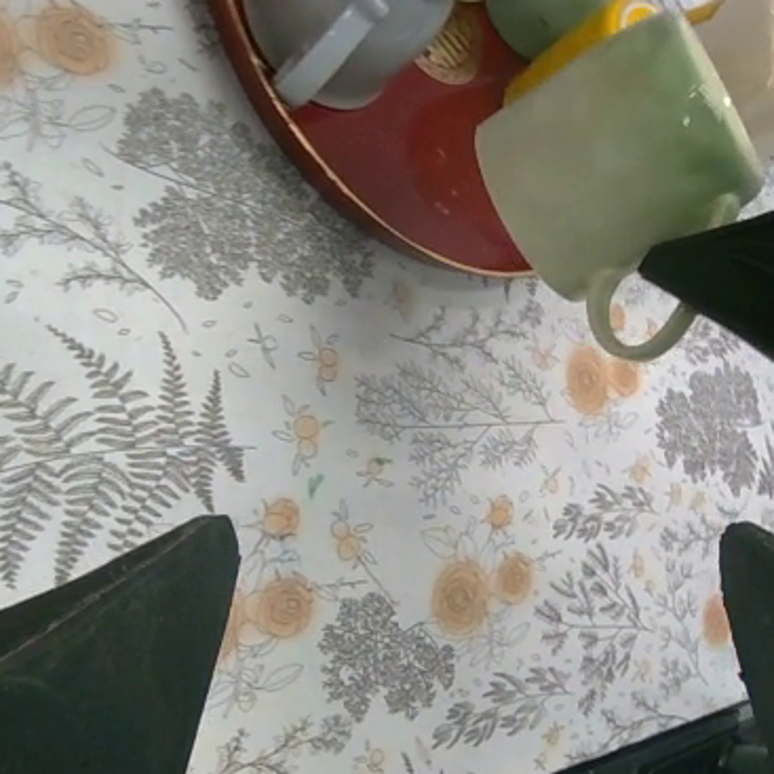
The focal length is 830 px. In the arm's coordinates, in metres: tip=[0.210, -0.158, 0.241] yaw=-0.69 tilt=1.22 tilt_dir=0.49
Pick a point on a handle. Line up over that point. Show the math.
Handle: at (311, 70)
Going straight down, the gripper lands at: (44, 558)
Offset right in the image ~ 0.069 m
Offset up in the image ~ 0.206 m
Image right, in the arm's axes = (cos(yaw), sin(yaw)) = (cos(-0.69), sin(-0.69)) = (0.771, -0.637)
Image up, in the arm's axes = (-sin(yaw), cos(yaw)) = (0.637, 0.771)
Move = offset right * image right + offset up * image up = 0.069 * (0.771, -0.637) + 0.206 * (0.637, 0.771) = (0.184, 0.115) m
New position = tip + move = (0.210, -0.158) + (0.184, 0.115) = (0.394, -0.043) m
Length of the move = sqrt(0.184**2 + 0.115**2) = 0.217 m
Lined up before moving (within 0.02 m)? 0.217 >= 0.02, so no
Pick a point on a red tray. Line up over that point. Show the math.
Red tray: at (395, 161)
Going straight down, the gripper lands at: (44, 558)
Offset right in the image ~ 0.147 m
Offset up in the image ~ 0.208 m
Image right, in the arm's axes = (cos(yaw), sin(yaw)) = (cos(-0.69), sin(-0.69)) = (0.771, -0.637)
Image up, in the arm's axes = (-sin(yaw), cos(yaw)) = (0.637, 0.771)
Move = offset right * image right + offset up * image up = 0.147 * (0.771, -0.637) + 0.208 * (0.637, 0.771) = (0.246, 0.067) m
New position = tip + move = (0.210, -0.158) + (0.246, 0.067) = (0.456, -0.091) m
Length of the move = sqrt(0.246**2 + 0.067**2) = 0.255 m
Lined up before moving (within 0.02 m)? 0.255 >= 0.02, so no
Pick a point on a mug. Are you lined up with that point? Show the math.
Mug: at (623, 157)
Going straight down, the gripper lands at: (44, 558)
Offset right in the image ~ 0.124 m
Offset up in the image ~ 0.143 m
Image right, in the arm's axes = (cos(yaw), sin(yaw)) = (cos(-0.69), sin(-0.69)) = (0.771, -0.637)
Image up, in the arm's axes = (-sin(yaw), cos(yaw)) = (0.637, 0.771)
Move = offset right * image right + offset up * image up = 0.124 * (0.771, -0.637) + 0.143 * (0.637, 0.771) = (0.187, 0.031) m
New position = tip + move = (0.210, -0.158) + (0.187, 0.031) = (0.397, -0.127) m
Length of the move = sqrt(0.187**2 + 0.031**2) = 0.190 m
Lined up (within 0.02 m)? 0.190 >= 0.02, so no
